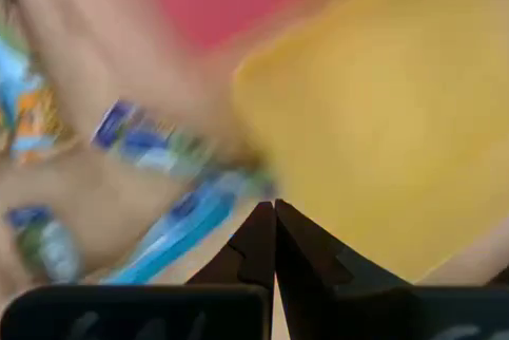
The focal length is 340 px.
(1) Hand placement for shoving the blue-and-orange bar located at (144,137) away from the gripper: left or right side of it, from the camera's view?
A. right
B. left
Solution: A.
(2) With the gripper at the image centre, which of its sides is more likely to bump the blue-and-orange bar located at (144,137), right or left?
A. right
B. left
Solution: B.
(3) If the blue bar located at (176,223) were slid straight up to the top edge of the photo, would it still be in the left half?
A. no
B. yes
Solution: B.
